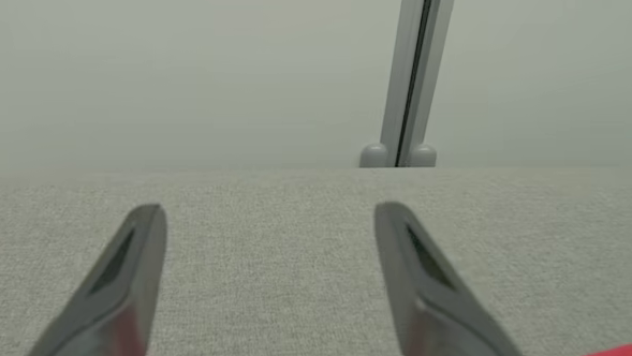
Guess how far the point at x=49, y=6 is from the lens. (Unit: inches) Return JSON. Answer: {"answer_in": 25}
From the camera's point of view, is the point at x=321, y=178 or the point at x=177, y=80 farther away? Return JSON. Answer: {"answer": "point at x=177, y=80"}
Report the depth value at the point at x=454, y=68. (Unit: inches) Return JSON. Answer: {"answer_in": 29}
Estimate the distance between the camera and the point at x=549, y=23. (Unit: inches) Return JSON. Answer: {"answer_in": 29}
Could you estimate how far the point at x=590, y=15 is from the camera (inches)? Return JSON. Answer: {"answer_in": 29}
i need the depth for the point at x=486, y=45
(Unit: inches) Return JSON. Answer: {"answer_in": 29}
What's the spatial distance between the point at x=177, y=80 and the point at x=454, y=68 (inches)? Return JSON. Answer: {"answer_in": 15}
